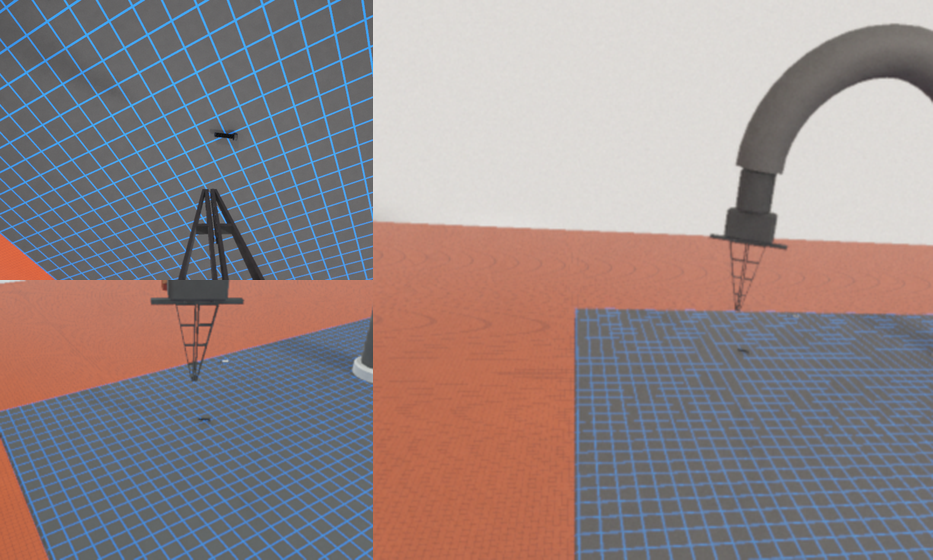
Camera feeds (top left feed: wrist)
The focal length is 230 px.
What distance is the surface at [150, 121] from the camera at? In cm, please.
18.7 cm

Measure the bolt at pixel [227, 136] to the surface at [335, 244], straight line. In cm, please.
17.8 cm

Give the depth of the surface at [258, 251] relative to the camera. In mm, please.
252 mm

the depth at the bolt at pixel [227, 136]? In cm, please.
18.5 cm

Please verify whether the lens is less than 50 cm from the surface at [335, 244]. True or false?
True

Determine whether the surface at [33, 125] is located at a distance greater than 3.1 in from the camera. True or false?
True

